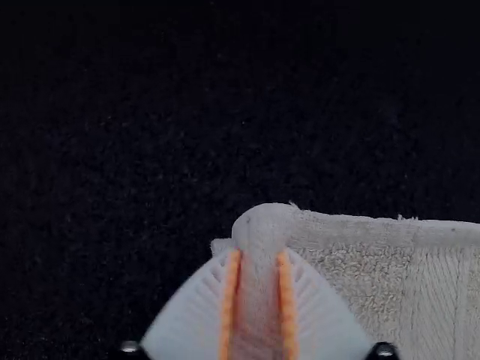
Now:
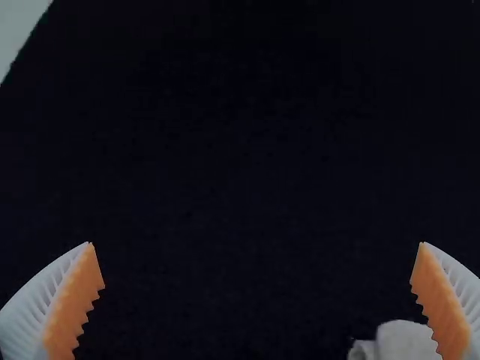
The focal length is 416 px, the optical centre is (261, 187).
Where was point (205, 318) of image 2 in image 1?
[2, 222]
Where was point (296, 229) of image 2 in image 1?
[138, 72]
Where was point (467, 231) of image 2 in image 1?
[427, 75]
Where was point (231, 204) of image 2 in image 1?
[52, 55]
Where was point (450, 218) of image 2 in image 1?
[397, 55]
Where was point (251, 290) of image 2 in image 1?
[63, 171]
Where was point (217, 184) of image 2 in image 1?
[41, 36]
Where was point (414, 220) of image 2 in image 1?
[336, 53]
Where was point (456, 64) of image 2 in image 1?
out of view
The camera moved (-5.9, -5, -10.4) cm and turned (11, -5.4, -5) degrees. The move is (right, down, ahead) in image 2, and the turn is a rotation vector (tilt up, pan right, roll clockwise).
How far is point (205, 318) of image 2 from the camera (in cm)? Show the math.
Match in image 1: (2, 222)
Lens distortion: too large to triangulate
Depth by eye ≈ 24.4 cm
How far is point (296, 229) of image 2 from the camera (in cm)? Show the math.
Match in image 1: (138, 72)
Lens distortion: too large to triangulate
Depth by eye ≈ 28.4 cm
